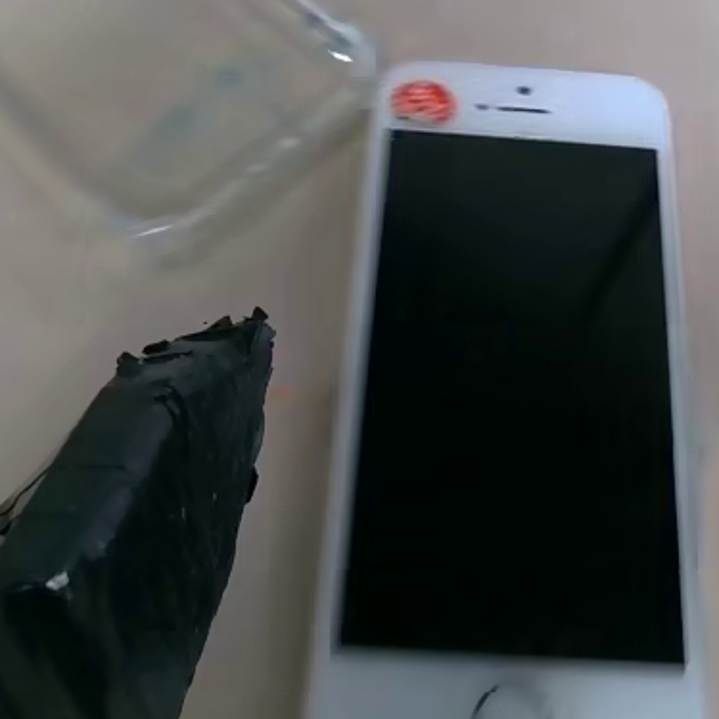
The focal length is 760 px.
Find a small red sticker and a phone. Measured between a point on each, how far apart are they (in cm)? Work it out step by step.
Small red sticker: pixel (420, 100), depth ≈ 13.9 cm
Phone: pixel (564, 351), depth ≈ 12.0 cm
Offset across the image ≈ 5.0 cm
Depth offset = 13.9 − 12.0 = 1.9 cm
Distance = √(offset across the image² + depth offset²) = √(5.0² + 1.9²) = 5.3 cm
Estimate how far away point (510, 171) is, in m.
0.134
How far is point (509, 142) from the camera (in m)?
0.137
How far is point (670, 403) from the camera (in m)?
0.116
